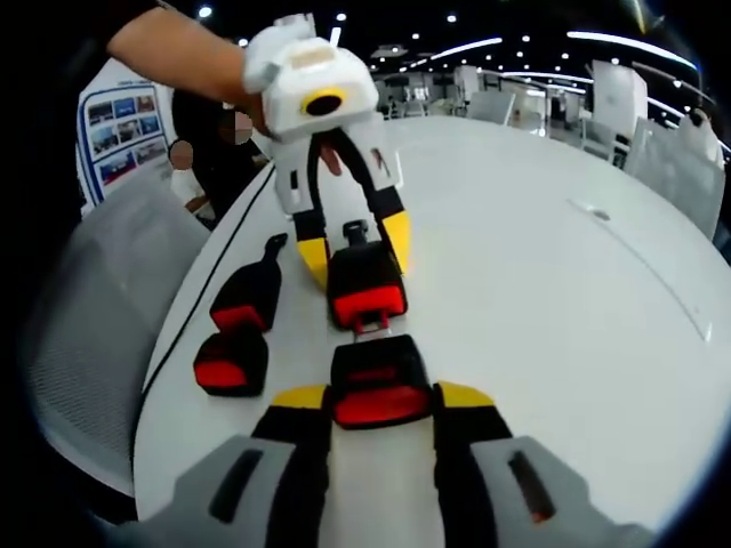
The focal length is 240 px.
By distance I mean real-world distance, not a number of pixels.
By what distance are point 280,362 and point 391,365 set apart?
0.085m

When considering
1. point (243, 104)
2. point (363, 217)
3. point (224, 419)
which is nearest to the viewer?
point (224, 419)

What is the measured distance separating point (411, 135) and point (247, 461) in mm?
876

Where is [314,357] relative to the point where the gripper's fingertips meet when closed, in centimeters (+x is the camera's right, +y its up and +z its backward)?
(-4.3, 0.9, -2.7)

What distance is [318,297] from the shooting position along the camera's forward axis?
19.5 centimetres

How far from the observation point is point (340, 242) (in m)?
0.251

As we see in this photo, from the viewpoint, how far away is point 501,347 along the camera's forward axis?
13.5cm

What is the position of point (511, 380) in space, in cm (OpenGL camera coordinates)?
(8.1, -6.0, -11.7)

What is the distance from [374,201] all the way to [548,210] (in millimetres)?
247

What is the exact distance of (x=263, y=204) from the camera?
399 millimetres

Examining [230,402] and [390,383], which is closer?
[390,383]

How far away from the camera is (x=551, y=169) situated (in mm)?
380

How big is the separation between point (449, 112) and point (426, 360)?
19.218 ft

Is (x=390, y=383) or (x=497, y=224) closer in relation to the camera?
(x=390, y=383)

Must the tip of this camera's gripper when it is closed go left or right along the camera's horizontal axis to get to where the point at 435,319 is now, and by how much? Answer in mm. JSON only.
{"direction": "right", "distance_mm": 39}

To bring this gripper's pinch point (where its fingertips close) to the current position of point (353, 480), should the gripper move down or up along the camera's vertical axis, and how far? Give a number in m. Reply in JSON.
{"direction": "down", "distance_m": 0.040}

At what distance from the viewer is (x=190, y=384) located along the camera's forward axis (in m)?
0.141

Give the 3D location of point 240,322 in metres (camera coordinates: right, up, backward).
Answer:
(-0.097, -0.031, -0.156)

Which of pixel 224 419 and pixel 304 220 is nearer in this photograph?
pixel 224 419

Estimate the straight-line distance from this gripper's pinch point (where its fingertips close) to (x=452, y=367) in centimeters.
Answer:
4.5

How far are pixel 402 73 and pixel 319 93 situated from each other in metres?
6.753

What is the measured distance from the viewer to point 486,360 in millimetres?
131

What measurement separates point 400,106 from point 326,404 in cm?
592.9

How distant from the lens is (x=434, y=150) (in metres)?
0.517

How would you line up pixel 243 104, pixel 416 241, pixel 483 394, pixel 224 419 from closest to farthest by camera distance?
pixel 483 394 < pixel 224 419 < pixel 243 104 < pixel 416 241

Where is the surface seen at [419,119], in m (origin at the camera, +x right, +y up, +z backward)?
(0.270, 0.940, -1.170)

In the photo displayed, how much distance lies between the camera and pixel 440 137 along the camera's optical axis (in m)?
0.651
